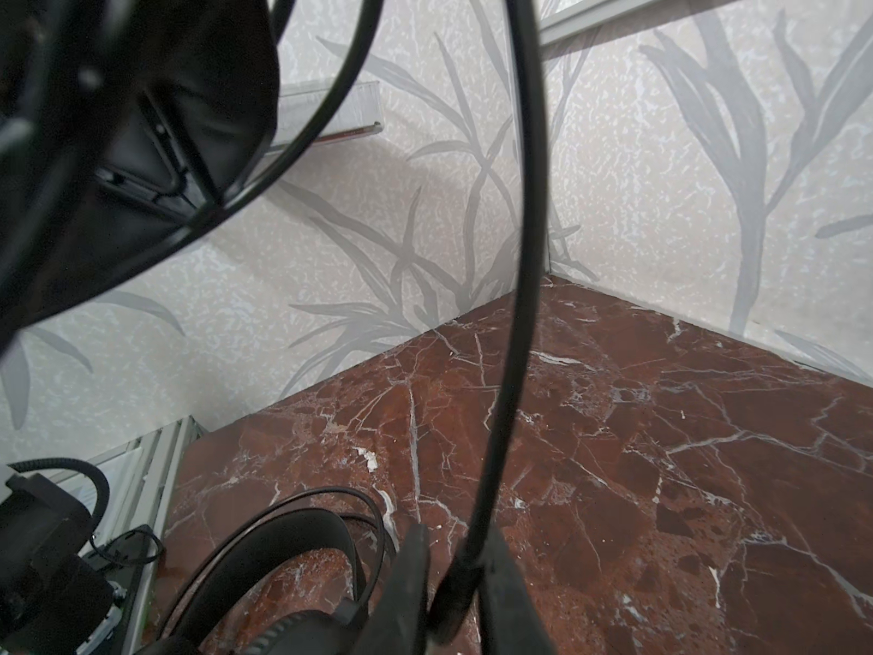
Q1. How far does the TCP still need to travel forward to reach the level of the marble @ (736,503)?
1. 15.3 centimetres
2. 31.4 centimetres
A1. 1. 15.3 centimetres

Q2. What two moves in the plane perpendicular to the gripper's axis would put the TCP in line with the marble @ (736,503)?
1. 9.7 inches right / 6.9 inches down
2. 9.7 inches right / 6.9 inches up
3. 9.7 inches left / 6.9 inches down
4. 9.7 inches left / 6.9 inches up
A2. 1. 9.7 inches right / 6.9 inches down

